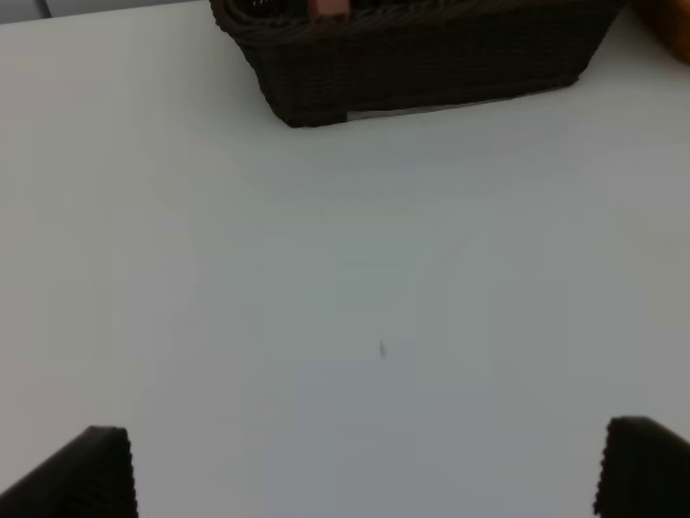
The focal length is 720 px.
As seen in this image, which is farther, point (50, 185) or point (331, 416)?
point (50, 185)

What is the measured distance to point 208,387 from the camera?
39.9cm

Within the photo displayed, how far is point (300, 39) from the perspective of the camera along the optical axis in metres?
0.46

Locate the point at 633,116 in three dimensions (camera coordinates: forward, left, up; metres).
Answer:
(0.523, -0.205, 0.102)

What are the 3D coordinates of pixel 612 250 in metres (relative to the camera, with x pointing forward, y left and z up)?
(0.450, -0.164, 0.005)

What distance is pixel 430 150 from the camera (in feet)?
1.67

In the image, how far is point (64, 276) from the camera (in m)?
0.45

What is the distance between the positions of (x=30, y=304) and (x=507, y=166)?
1.049 ft

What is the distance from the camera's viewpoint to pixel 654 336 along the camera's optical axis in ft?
1.35

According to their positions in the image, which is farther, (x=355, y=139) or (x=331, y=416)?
(x=355, y=139)

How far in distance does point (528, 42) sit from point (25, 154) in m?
0.36

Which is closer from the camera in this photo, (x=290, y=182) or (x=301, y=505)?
(x=301, y=505)

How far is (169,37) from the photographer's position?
605 millimetres

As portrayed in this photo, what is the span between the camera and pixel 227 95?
0.56 metres

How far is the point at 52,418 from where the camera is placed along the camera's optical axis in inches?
15.37

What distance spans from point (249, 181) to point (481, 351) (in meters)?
0.20

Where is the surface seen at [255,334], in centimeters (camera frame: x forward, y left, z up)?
(42.1, 5.2, -4.4)

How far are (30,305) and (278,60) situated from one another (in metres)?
0.22

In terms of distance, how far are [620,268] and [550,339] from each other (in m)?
0.07

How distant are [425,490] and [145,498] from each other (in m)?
0.14

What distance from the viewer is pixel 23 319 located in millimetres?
431
